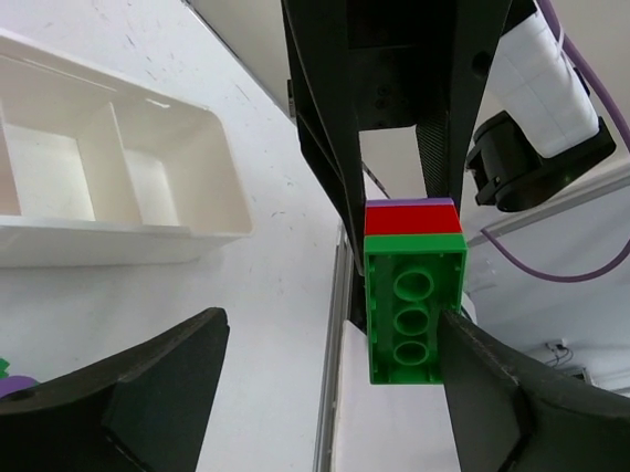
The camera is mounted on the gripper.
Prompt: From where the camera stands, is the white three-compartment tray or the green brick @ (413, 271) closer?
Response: the green brick

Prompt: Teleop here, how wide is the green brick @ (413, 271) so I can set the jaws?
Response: around 3.2 centimeters

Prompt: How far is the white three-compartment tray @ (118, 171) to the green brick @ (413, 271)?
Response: around 32.5 centimeters

